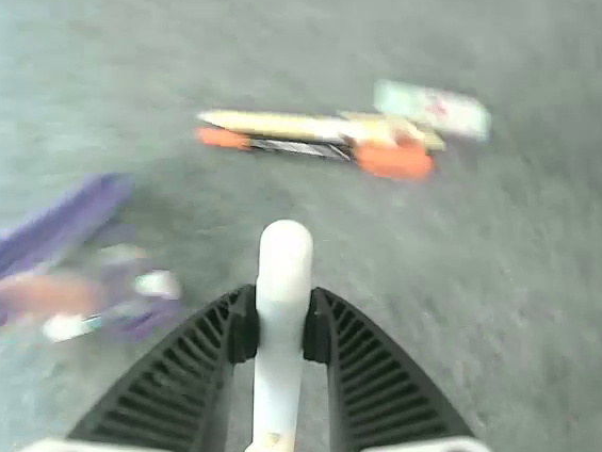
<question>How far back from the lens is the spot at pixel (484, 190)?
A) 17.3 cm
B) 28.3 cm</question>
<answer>B</answer>
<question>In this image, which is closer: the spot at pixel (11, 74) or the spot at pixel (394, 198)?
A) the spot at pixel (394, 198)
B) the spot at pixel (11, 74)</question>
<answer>A</answer>
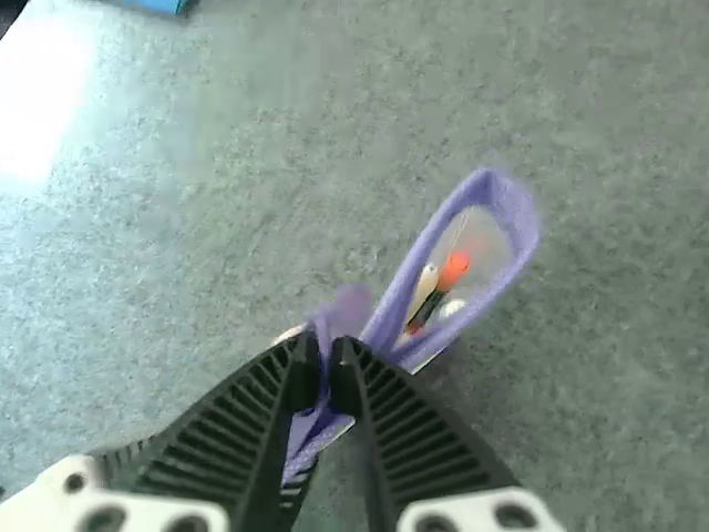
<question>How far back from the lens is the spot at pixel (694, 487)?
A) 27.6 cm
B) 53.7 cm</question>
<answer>A</answer>
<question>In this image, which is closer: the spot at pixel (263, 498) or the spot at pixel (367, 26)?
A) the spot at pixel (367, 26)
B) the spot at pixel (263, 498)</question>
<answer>B</answer>
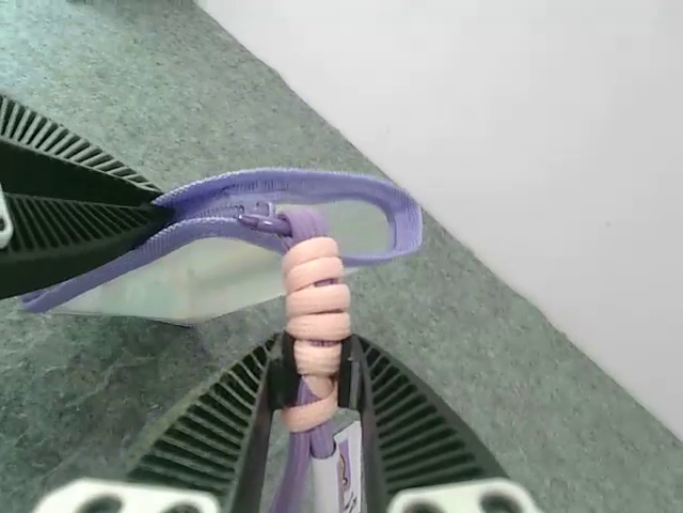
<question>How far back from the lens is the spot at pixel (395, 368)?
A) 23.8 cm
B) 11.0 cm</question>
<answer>B</answer>
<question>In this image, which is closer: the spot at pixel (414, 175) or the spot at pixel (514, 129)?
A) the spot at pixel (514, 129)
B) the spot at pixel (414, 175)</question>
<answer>A</answer>
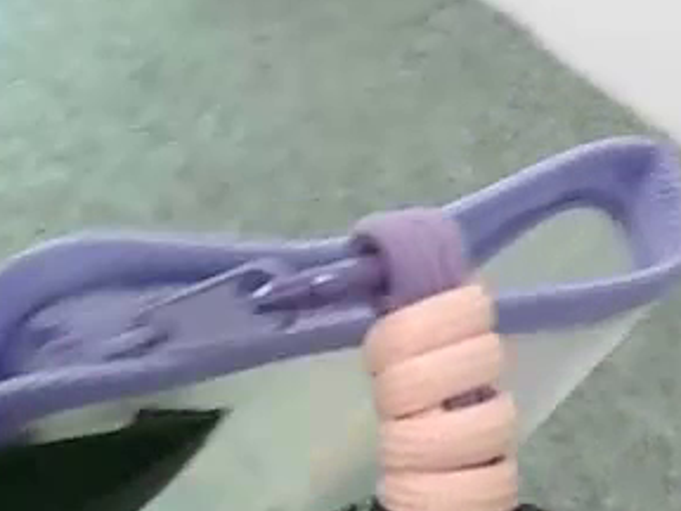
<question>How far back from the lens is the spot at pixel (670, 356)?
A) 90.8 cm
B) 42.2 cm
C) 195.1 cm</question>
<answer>B</answer>
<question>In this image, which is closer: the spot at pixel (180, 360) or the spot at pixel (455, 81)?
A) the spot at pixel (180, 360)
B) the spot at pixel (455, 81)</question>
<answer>A</answer>
